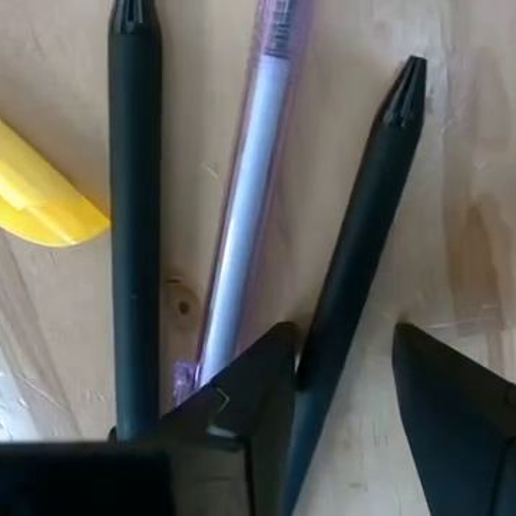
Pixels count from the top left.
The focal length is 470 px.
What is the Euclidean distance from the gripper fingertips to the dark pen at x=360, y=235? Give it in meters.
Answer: 0.029
